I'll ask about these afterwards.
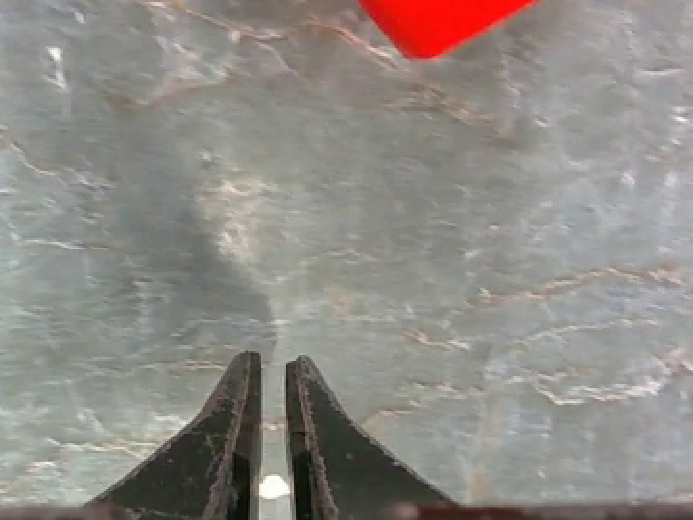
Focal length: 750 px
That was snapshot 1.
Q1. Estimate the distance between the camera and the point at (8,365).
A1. 14.9 centimetres.

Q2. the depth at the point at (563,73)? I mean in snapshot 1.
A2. 17.6 centimetres.

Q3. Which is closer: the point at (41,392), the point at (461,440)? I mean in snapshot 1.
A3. The point at (41,392).

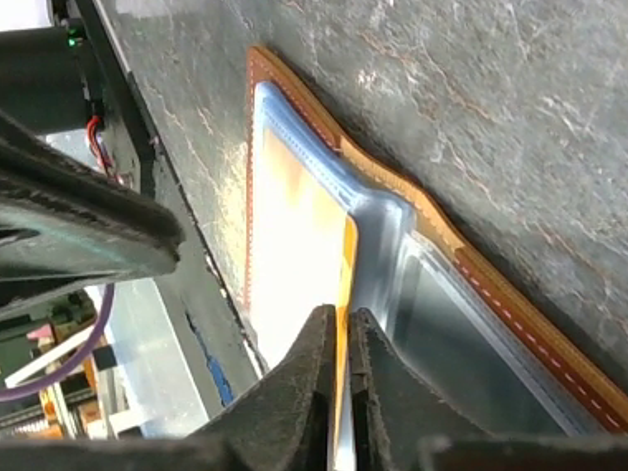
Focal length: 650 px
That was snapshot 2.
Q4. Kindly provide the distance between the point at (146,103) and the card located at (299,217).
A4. 20.3 centimetres.

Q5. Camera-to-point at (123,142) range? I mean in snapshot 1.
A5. 14.7 centimetres.

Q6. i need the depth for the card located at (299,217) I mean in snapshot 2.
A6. 17.0 centimetres.

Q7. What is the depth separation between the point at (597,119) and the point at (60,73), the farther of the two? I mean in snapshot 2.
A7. 28.5 centimetres.

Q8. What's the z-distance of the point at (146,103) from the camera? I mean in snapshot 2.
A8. 34.3 centimetres.

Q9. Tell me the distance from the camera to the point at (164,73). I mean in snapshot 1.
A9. 14.7 centimetres.

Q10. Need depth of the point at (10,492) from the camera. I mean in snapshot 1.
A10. 15.5 centimetres.

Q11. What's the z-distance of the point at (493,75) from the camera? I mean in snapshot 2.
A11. 10.8 centimetres.

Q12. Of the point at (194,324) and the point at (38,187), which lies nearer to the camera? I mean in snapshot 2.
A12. The point at (38,187).

